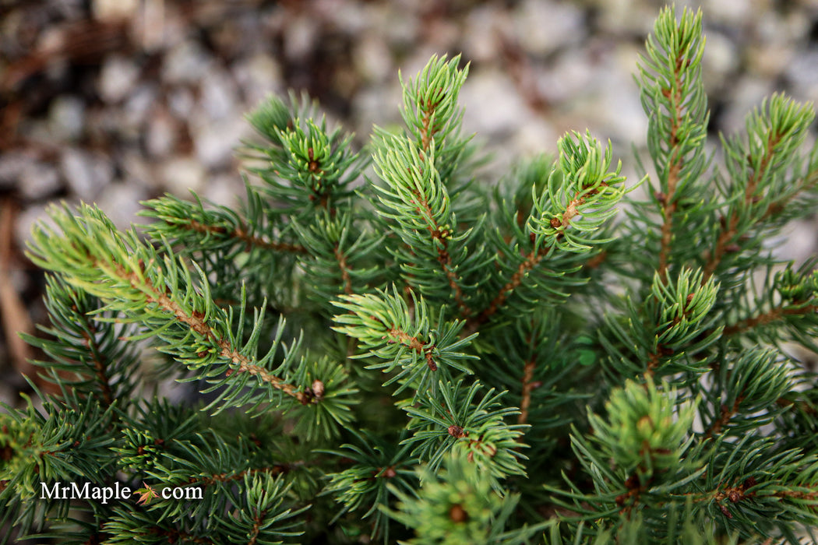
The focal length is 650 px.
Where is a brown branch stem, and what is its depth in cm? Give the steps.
Pixel: (208, 333)
Opposite edges: (116, 266), (304, 403)
Span in the image = √((304 - 116)² + (403 - 266)²) = 233 px
True span ≈ 5.6 cm
Distance from the camera = focal length · true span / span in the image = 650 · 5.6 / 233 = 15.6 cm
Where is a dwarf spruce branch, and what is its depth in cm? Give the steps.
Pixel: (156, 300)
Opposite edges: (52, 216), (303, 402)
Span in the image = √((303 - 52)² + (402 - 216)²) = 312 px
True span ≈ 7.3 cm
Distance from the camera = focal length · true span / span in the image = 650 · 7.3 / 312 = 15.2 cm
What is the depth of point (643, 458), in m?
0.138
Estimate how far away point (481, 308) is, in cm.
18.9
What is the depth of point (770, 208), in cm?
21.1
